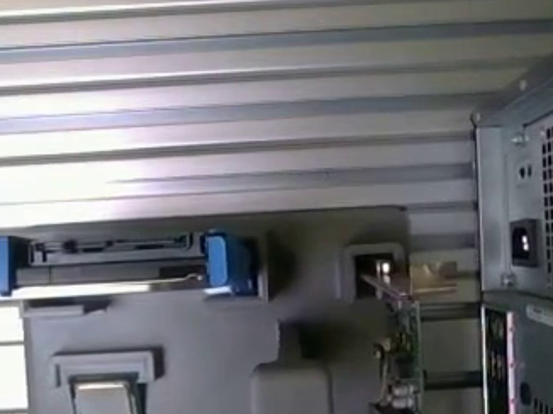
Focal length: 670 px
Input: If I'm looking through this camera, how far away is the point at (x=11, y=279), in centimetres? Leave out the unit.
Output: 22.4
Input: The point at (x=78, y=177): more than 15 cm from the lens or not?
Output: yes
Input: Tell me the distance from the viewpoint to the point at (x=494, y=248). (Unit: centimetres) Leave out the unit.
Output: 36.6
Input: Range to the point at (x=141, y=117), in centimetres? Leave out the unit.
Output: 38.5
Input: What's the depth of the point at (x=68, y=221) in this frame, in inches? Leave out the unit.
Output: 15.1
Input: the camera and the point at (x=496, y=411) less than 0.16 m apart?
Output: no
